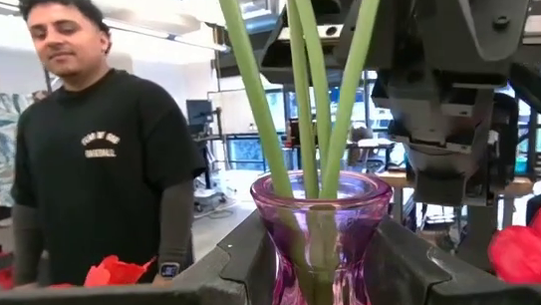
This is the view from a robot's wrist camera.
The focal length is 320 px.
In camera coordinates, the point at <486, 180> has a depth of 0.219 meters.
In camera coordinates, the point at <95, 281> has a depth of 0.166 meters.
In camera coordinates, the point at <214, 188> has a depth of 4.618 meters.
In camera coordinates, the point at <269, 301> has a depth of 0.082 meters.
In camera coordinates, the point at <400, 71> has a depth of 0.157 meters.
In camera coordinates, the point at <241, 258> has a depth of 0.068 meters.
